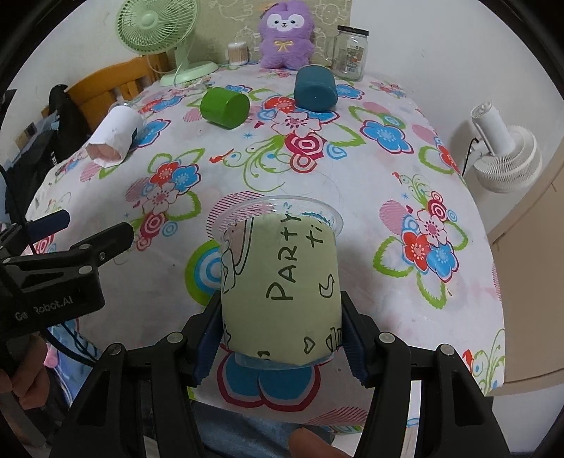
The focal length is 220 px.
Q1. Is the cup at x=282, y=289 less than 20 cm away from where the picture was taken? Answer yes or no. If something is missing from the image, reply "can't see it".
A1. yes

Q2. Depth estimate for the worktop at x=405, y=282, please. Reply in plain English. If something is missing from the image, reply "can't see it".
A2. The worktop at x=405, y=282 is at a depth of 15 cm.

